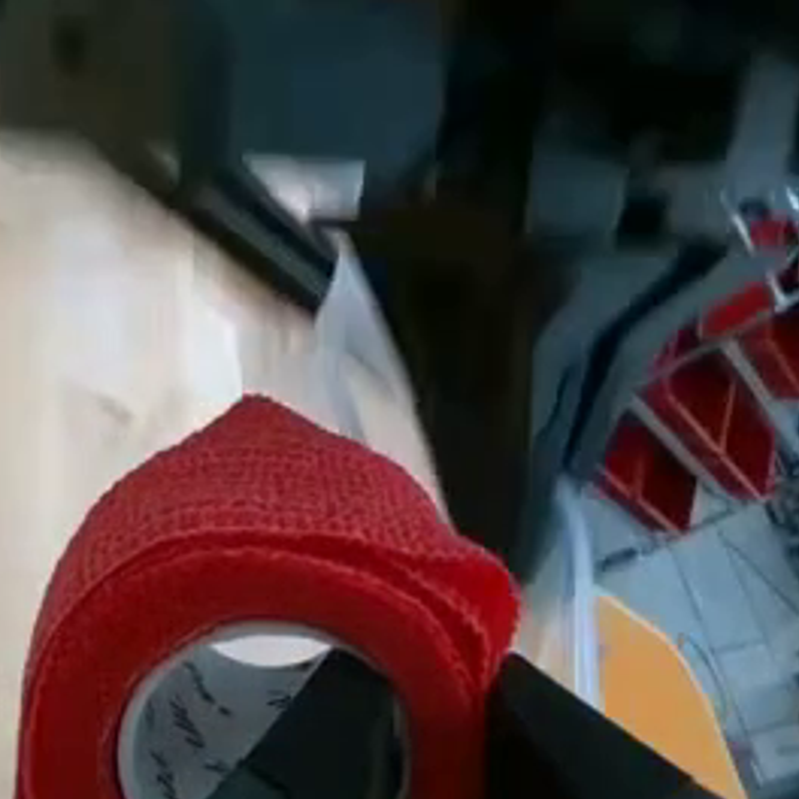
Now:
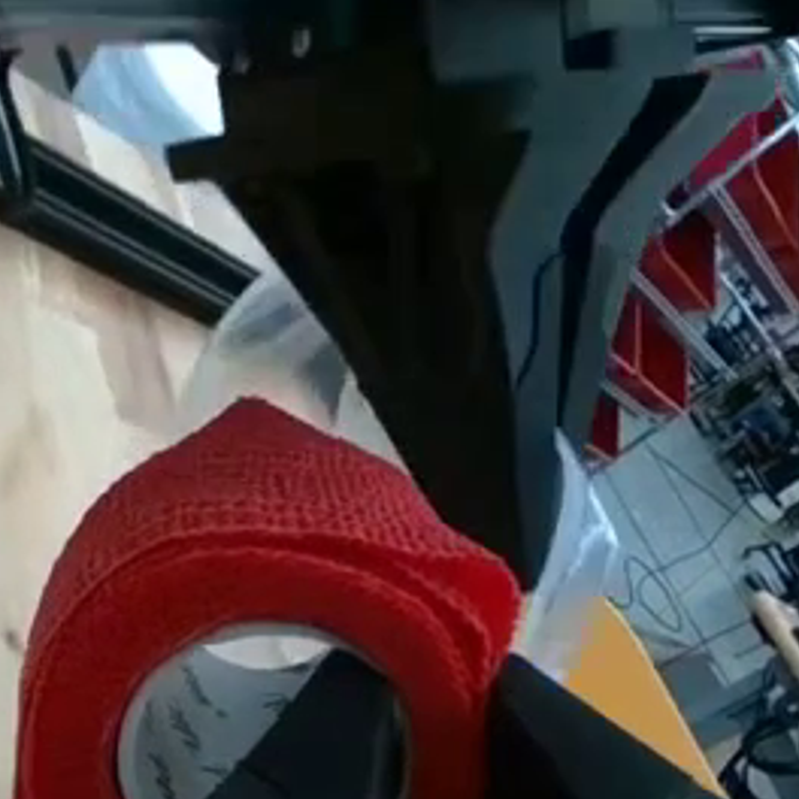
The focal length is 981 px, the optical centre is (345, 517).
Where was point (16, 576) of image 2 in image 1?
hidden
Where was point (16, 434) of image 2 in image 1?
[157, 405]
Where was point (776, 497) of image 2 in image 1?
out of view
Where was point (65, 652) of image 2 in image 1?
on the gripper
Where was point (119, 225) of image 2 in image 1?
[269, 229]
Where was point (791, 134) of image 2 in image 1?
out of view
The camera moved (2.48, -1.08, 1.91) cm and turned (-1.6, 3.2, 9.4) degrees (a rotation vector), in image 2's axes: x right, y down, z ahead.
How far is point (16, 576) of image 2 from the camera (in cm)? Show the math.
Match in image 1: hidden, so can't triangulate
Depth by eye: about 39.6 cm
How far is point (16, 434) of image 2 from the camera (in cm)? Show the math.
Match in image 1: (157, 405)
Lens distortion: small
Without the rotation = (157, 405) rotated by (1.6, -3.2, -9.4) degrees = (81, 413)
Shift in x = 81 - 16 = 65 px
Pixels from centre = 81 - 345 = -264 px
Depth = (focal length * move right - pixels from centre * move ahead) / shift = (981 * 2.48 - (-264) * 1.91) / 65 = (2432.88 - (-504.24)) / 65 = 2937.12 / 65 = 45.2 cm
